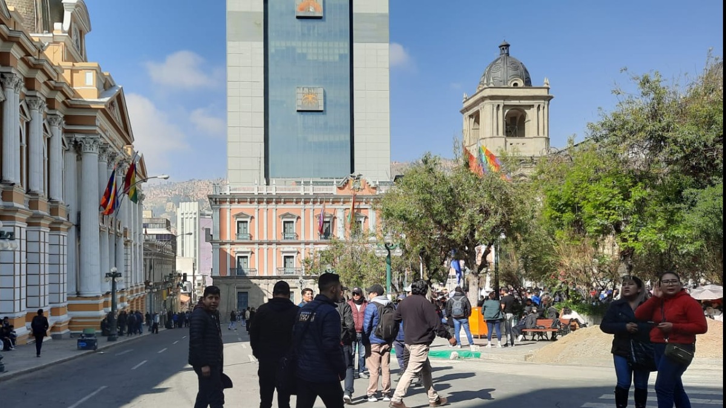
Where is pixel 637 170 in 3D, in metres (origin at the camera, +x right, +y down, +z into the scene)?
(9.21, -1.14, 27.11)

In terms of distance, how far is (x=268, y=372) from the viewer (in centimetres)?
984

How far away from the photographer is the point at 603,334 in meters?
17.6

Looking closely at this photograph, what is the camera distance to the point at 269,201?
74.0m

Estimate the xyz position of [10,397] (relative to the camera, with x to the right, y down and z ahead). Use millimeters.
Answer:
(-6486, 3563, 14891)

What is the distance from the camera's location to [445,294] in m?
43.7

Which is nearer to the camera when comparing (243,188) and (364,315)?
(364,315)

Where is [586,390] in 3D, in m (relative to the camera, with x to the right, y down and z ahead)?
(3.68, 3.08, 13.33)

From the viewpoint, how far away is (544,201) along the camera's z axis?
3362cm

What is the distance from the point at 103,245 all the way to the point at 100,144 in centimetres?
577

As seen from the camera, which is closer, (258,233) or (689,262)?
(689,262)

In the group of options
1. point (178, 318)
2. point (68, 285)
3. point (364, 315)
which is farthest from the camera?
point (178, 318)

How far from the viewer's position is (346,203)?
7500 cm

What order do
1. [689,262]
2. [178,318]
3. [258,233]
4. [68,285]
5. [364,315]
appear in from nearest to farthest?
[364,315] → [689,262] → [68,285] → [178,318] → [258,233]

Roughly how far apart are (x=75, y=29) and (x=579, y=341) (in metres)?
38.1

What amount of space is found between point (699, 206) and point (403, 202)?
36.8ft

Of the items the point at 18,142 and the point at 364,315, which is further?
the point at 18,142

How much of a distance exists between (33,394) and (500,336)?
11985mm

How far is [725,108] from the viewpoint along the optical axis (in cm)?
744

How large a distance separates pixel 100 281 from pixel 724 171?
129 feet

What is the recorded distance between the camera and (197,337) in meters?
9.60

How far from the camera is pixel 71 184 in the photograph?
40562mm

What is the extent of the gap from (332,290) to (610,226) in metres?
22.1
